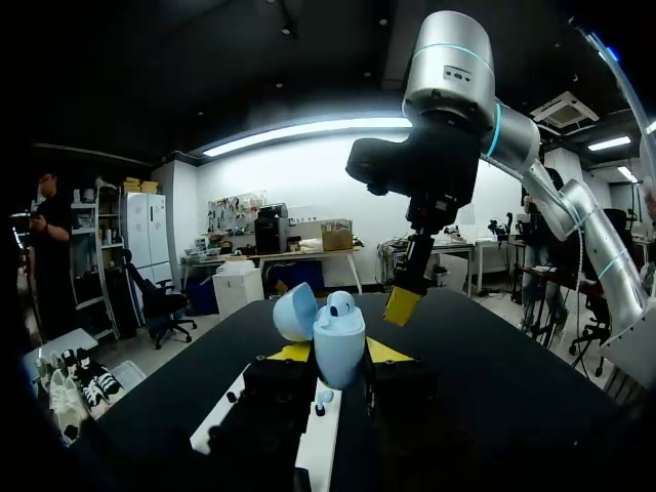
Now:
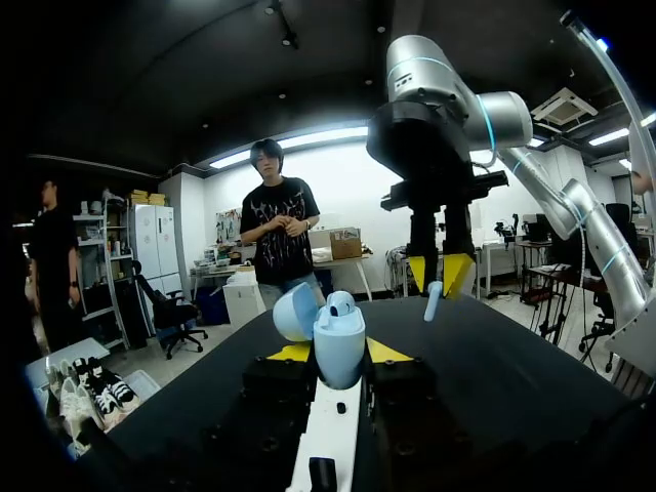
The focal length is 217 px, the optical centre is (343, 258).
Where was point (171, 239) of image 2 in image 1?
[162, 227]
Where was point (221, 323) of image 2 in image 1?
[211, 313]
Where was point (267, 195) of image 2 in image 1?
moved
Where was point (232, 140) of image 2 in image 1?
[226, 129]
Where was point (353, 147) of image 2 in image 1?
[349, 138]
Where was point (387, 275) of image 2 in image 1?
[378, 268]
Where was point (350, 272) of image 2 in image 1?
[340, 263]
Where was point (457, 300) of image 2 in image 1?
[452, 300]
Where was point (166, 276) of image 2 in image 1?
[156, 265]
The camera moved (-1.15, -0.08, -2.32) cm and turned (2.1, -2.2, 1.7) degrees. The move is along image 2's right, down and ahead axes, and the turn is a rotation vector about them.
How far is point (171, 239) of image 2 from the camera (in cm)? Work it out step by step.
Same point in image 1: (162, 227)
Lens distortion: too large to triangulate
Depth by eye ≈ 266.5 cm
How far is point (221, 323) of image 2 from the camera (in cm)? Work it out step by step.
Same point in image 1: (211, 313)
Lens distortion: too large to triangulate
Depth by eye ≈ 261.8 cm
